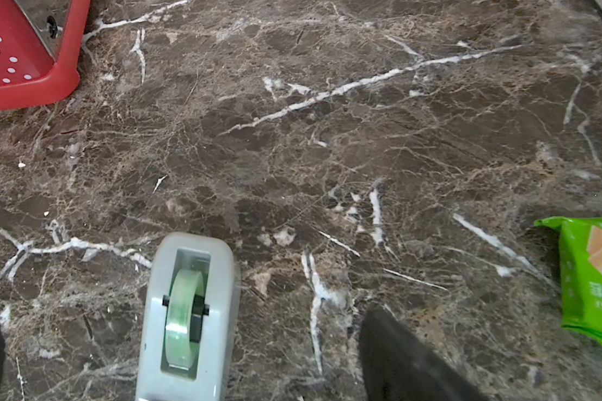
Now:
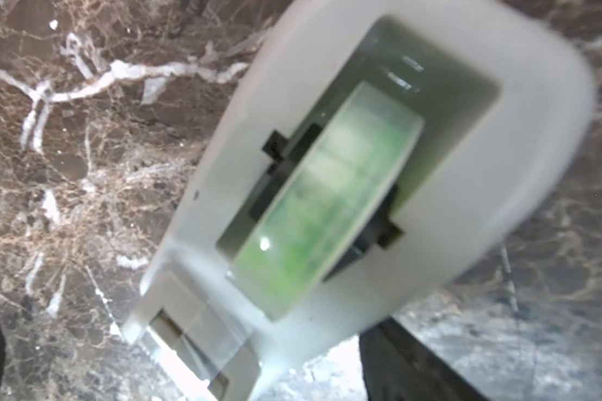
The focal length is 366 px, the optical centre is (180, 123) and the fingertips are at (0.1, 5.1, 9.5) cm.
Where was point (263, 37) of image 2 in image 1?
[143, 240]
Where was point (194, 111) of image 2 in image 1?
[106, 267]
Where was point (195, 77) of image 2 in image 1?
[111, 251]
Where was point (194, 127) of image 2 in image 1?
[105, 275]
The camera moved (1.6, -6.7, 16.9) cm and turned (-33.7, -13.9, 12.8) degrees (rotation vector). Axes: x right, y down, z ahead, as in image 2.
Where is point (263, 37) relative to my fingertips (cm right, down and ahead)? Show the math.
Match in image 1: (143, 240)
Lens distortion: small, but non-square pixels can throw off triangulation
Depth ≈ 12.3 cm
Right of the camera ≈ 2.8 cm
Down from the camera ≈ -2.7 cm
From the fingertips = (right, down, depth) − fingertips = (2.8, -2.7, 12.3) − (0.1, 5.1, 9.5) = (2.7, -7.8, 2.8) cm
Between the fingers? no
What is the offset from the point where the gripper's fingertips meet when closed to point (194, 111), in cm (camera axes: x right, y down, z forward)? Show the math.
Match in image 1: (106, 267)
Lens distortion: small, but non-square pixels can throw off triangulation
Depth ≈ 13.6 cm
Right of the camera = (x − centre x) × depth ÷ focal length = (194 − 180) × 13.6 ÷ 366 = 0.5 cm
Down from the camera = (y − centre y) × depth ÷ focal length = (111 − 123) × 13.6 ÷ 366 = -0.4 cm
From the fingertips = (right, down, depth) − fingertips = (0.5, -0.4, 13.6) − (0.1, 5.1, 9.5) = (0.4, -5.5, 4.1) cm
Between the fingers? no
